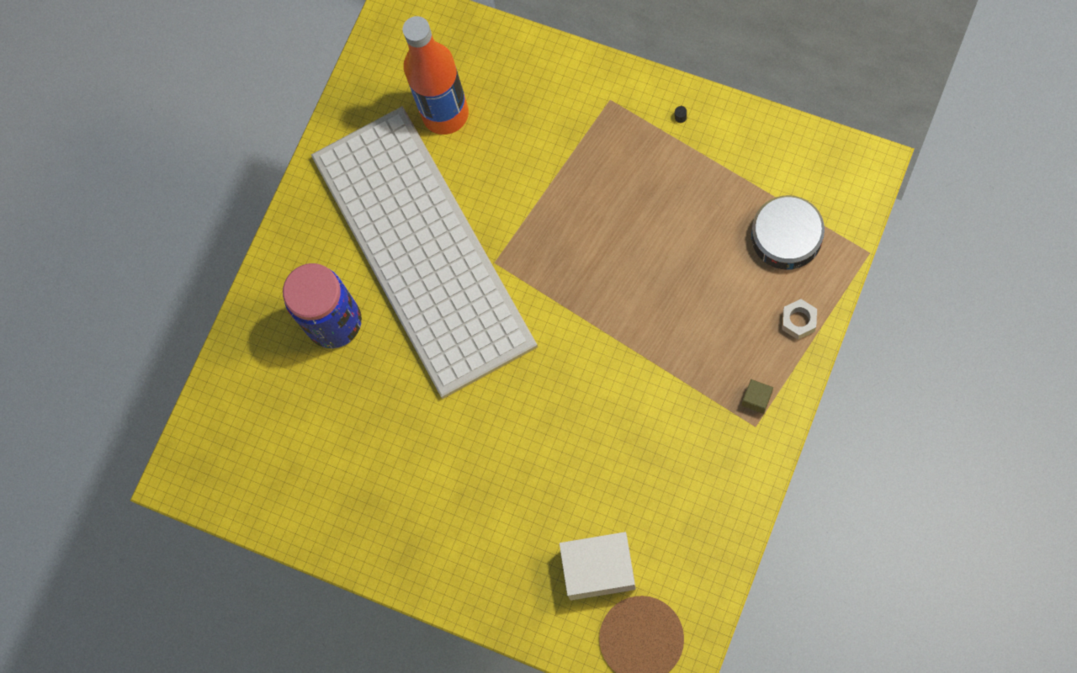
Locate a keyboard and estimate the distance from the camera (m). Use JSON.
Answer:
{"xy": [424, 252], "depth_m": 1.926}

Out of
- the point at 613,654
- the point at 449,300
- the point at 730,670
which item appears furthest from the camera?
the point at 730,670

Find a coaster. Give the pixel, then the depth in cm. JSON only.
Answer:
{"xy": [641, 636], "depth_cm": 178.9}

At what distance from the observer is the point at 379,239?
6.341ft

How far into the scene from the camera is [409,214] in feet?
6.360

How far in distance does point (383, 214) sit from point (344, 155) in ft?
0.313

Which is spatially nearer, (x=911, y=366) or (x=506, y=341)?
(x=506, y=341)

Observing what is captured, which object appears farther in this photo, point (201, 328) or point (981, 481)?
point (201, 328)

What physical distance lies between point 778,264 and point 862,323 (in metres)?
0.857

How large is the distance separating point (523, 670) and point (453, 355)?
87.4 centimetres

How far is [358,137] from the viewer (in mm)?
1972

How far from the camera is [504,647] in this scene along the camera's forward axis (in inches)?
70.98

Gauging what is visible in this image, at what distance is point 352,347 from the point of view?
191.6cm

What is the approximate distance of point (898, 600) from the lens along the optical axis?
2.560 metres

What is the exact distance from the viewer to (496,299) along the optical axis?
189.9 centimetres

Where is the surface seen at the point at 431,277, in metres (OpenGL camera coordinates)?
(-0.130, 0.072, -1.914)

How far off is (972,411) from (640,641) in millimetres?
1063

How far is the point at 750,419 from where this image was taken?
1.850 m

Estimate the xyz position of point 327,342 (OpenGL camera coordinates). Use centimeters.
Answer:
(-25.1, -0.8, -188.7)
